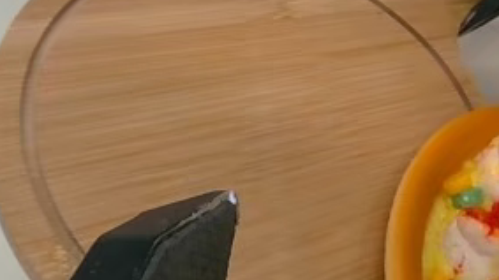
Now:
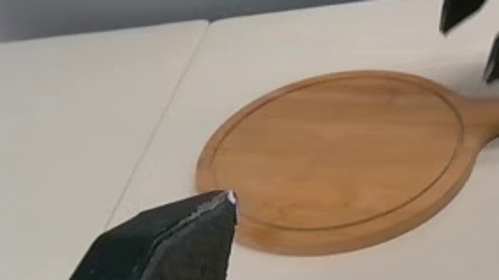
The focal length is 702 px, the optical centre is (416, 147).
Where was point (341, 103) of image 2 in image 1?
out of view
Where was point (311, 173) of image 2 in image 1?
out of view
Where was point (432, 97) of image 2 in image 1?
out of view
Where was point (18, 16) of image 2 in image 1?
out of view
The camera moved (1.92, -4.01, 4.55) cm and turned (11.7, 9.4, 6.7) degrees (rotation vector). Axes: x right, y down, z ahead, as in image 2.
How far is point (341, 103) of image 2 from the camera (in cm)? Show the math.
Match in image 1: out of view, so can't triangulate
Depth ≈ 51.4 cm
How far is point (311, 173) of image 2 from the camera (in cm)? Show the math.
Match in image 1: out of view, so can't triangulate
Depth ≈ 44.7 cm
